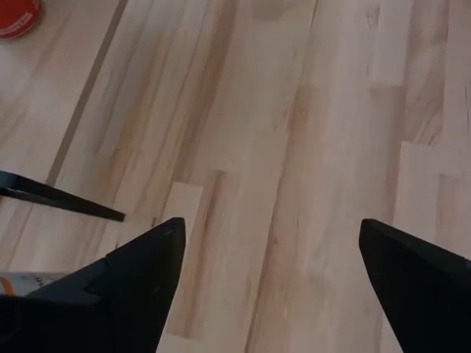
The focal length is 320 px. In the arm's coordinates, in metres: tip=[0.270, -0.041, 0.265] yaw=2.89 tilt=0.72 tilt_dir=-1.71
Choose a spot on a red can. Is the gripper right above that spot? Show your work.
Red can: pixel (5, 18)
Spot straight below the gripper: (278, 281)
Offset right in the image ~ -0.248 m
Offset up in the image ~ 0.227 m
Image right, in the arm's axes = (cos(yaw), sin(yaw)) = (cos(2.89), sin(2.89)) = (-0.969, 0.249)
Image up, in the arm's axes = (-sin(yaw), cos(yaw)) = (-0.249, -0.969)
Move = offset right * image right + offset up * image up = -0.248 * (-0.969, 0.249) + 0.227 * (-0.249, -0.969) = (0.184, -0.282) m
Goal = tip + move = (0.270, -0.041) + (0.184, -0.282) = (0.454, -0.323) m
Length of the move = sqrt(0.184**2 + (-0.282)**2) = 0.337 m
Lined up (within 0.02 m)? 0.337 >= 0.02, so no
